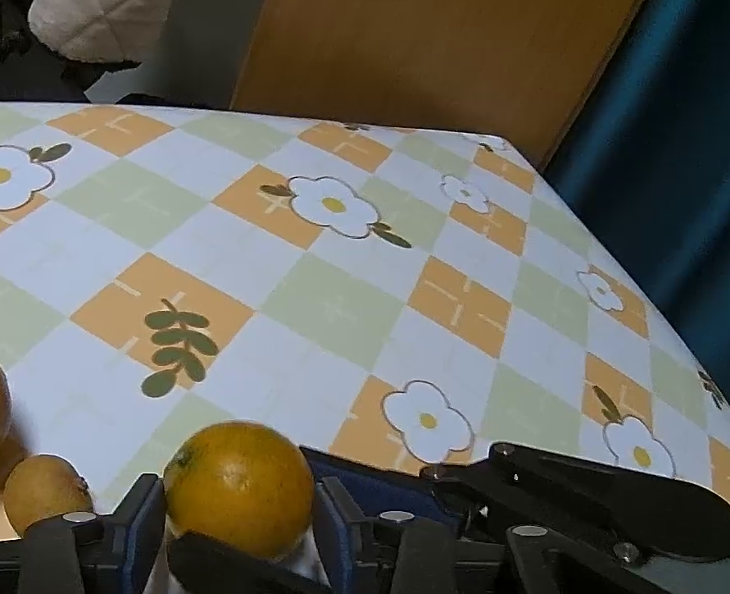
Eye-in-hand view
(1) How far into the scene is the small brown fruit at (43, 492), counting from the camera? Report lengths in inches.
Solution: 5.6
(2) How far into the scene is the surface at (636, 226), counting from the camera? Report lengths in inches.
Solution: 22.3
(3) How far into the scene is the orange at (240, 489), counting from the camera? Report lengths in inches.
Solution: 5.6
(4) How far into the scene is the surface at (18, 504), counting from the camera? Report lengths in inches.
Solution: 5.4
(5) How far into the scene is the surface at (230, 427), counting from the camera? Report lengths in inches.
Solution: 6.2
